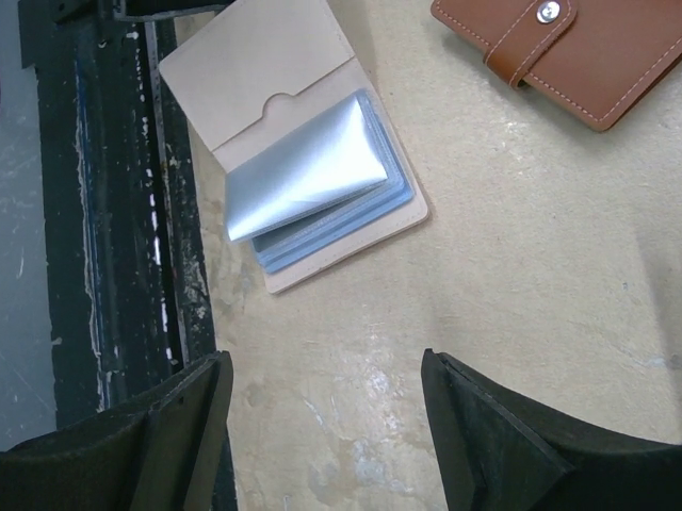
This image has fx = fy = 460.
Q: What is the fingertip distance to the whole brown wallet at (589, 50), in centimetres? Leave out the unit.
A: 16.7
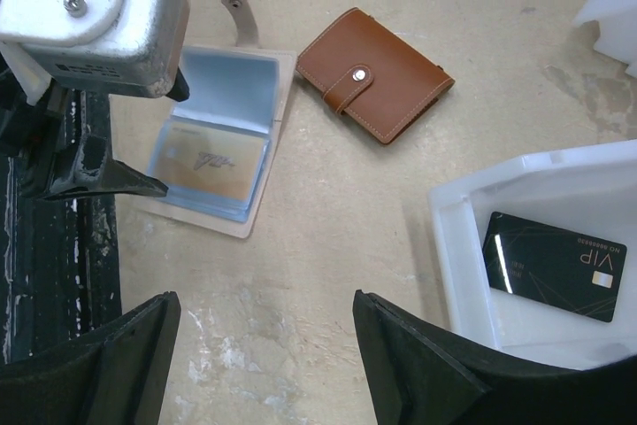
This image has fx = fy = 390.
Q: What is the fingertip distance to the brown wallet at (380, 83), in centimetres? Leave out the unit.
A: 21.2
